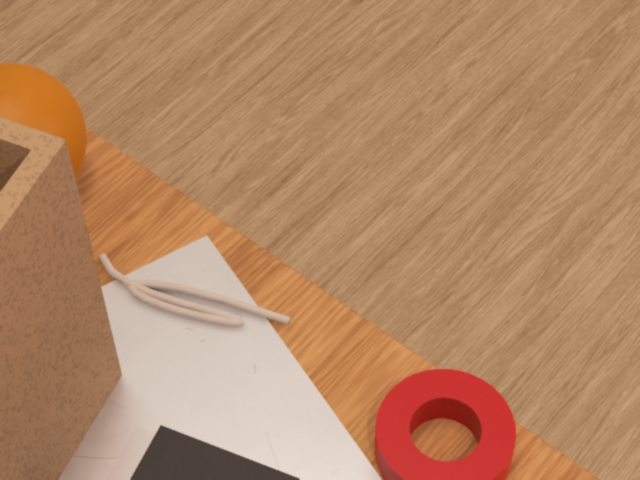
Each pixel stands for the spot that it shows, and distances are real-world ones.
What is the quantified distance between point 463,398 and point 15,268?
0.22 m

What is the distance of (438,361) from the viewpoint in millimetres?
1685

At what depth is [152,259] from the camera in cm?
70.4

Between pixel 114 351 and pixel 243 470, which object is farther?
pixel 114 351

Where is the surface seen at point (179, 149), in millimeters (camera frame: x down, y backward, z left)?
(-121, -1887, 188)

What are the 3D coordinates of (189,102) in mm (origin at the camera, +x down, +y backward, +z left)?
(-189, -1938, 180)

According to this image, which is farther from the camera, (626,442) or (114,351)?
(626,442)

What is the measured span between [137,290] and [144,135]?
123.6 cm

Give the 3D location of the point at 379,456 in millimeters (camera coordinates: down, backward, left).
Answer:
(96, -623, -26)

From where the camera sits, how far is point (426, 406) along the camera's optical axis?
635mm

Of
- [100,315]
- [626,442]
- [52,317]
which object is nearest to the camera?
[52,317]

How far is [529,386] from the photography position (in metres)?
1.66

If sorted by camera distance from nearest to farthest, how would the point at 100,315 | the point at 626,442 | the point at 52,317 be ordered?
the point at 52,317
the point at 100,315
the point at 626,442

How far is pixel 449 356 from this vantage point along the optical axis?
168.9 cm

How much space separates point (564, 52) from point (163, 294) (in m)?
1.40

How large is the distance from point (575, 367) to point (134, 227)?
1.05m

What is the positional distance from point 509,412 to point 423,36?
143.0cm

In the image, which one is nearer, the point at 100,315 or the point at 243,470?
the point at 243,470

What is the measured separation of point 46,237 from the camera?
0.54 meters

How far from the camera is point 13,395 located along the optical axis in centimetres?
55.7

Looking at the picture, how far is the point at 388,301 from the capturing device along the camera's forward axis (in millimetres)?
1737

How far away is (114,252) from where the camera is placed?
0.71 metres

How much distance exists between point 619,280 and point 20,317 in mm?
1307
